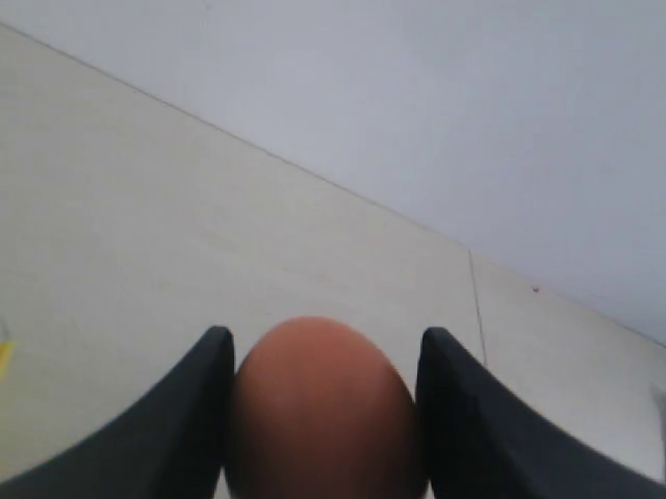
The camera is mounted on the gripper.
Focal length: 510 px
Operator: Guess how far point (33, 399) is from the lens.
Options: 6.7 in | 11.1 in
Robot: 11.1 in
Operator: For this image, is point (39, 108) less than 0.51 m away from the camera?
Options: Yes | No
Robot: Yes
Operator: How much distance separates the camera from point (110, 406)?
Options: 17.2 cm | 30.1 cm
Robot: 30.1 cm
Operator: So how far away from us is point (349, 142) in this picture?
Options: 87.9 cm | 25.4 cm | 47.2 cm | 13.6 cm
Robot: 47.2 cm
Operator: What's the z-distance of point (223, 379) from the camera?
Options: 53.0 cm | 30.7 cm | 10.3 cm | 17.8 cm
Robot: 10.3 cm
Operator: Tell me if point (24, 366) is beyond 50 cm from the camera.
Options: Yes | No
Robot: No
